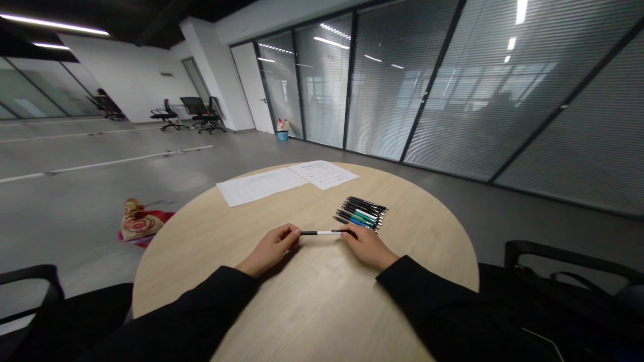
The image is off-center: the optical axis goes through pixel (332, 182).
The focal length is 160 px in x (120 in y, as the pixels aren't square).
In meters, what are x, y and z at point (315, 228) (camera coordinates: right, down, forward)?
(-0.048, 0.169, 0.442)

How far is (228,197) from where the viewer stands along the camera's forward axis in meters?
0.56

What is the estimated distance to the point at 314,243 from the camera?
39.6 cm

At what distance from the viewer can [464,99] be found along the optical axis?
7501 millimetres

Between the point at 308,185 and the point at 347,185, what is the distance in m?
0.16

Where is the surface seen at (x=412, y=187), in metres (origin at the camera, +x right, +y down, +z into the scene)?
(0.327, 0.030, 0.665)

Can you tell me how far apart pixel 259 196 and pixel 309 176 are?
0.777 ft

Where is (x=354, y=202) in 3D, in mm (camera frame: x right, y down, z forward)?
(70, 94, 549)

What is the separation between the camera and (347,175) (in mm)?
743

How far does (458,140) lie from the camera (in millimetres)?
3048

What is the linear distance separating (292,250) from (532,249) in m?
0.81

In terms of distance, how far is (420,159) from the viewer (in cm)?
258.3

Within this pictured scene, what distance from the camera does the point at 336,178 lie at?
0.71 meters

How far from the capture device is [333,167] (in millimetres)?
811

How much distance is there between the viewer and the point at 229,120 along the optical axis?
487.6 cm
